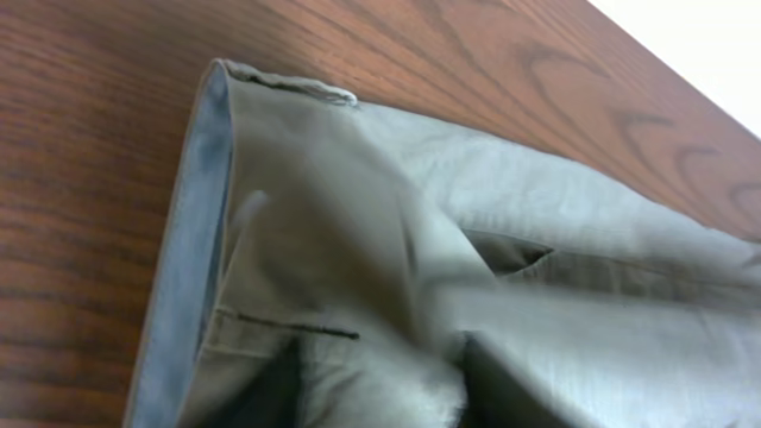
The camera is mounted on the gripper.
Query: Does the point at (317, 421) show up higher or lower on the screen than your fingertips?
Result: Lower.
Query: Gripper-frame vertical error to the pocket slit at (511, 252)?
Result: 5.1 centimetres down.
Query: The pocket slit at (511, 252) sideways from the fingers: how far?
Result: 7.8 centimetres to the right.
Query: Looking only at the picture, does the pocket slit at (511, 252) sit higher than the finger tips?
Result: Yes.
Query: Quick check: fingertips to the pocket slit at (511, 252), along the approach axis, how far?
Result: Approx. 12.8 centimetres.
